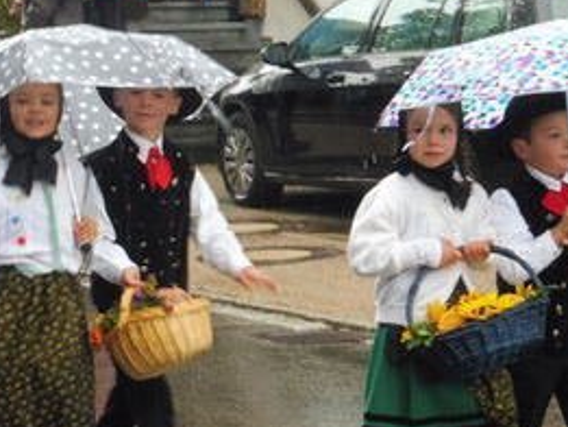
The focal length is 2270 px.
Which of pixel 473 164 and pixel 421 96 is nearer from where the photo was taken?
pixel 421 96

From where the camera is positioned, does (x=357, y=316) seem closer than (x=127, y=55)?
No

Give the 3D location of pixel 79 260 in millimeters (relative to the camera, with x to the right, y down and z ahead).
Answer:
(-632, 145, 7017)

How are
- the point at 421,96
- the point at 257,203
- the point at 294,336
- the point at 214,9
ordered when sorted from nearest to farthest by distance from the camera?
the point at 421,96 < the point at 294,336 < the point at 257,203 < the point at 214,9

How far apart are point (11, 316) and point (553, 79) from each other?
5.85 feet

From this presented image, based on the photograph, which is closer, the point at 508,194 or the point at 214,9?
the point at 508,194

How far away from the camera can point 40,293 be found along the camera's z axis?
6887mm

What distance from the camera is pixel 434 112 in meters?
6.69

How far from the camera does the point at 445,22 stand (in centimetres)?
1491

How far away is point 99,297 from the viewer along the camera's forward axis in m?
7.13

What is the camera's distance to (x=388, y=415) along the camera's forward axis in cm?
662

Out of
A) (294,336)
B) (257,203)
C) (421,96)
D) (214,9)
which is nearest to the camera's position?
(421,96)

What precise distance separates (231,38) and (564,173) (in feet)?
48.2

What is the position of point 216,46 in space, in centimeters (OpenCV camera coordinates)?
(-63, -155, 2122)

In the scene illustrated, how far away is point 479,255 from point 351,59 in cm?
922

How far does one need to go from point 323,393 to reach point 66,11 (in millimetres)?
9862

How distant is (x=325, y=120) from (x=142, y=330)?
30.2ft

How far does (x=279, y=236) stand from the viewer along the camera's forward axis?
604 inches

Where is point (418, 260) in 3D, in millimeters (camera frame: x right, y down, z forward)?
(390, 135, 6570)

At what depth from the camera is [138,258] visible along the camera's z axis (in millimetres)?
7084

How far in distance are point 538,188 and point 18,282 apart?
1597 millimetres

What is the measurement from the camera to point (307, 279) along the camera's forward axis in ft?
44.0

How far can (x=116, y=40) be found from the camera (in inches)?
269
